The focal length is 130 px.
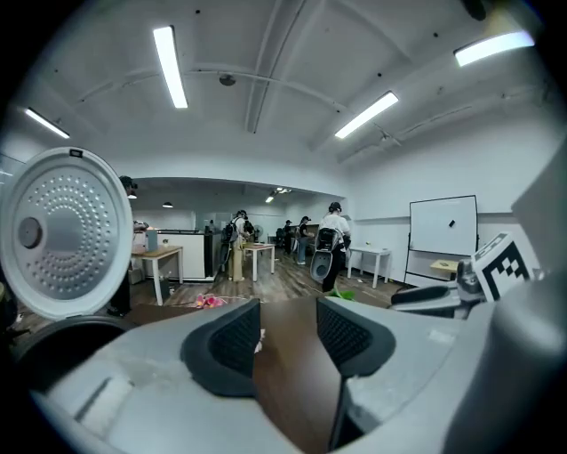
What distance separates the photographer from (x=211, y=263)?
2477 millimetres

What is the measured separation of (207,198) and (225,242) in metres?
3.47

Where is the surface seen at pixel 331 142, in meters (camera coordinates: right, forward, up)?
(1.171, 2.890, 2.080)

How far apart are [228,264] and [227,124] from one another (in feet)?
10.24

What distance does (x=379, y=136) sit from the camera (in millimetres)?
2189

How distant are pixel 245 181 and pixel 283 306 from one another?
2632mm

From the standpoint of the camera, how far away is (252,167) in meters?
2.75

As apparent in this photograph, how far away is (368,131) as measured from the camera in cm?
220.0

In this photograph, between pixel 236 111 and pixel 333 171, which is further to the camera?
pixel 333 171

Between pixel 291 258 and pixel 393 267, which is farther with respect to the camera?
pixel 291 258

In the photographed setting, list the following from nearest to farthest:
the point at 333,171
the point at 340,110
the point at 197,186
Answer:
the point at 340,110, the point at 333,171, the point at 197,186

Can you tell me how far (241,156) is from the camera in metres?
2.67

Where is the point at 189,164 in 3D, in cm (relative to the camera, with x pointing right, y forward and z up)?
(-193.5, 233.3, 130.0)

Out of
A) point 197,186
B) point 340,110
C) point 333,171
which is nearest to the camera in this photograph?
point 340,110

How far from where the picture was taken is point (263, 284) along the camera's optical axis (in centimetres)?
255.0

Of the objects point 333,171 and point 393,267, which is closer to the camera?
point 393,267

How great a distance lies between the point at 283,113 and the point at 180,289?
380.9 cm

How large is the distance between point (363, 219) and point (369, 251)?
3.343 feet

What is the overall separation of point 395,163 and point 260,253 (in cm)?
542.9

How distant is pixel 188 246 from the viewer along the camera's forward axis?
7.451 ft

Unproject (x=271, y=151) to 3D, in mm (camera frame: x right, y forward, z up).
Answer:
(-284, 2868, 1731)

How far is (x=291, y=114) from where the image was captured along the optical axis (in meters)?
2.26

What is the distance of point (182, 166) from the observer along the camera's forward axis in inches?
89.95
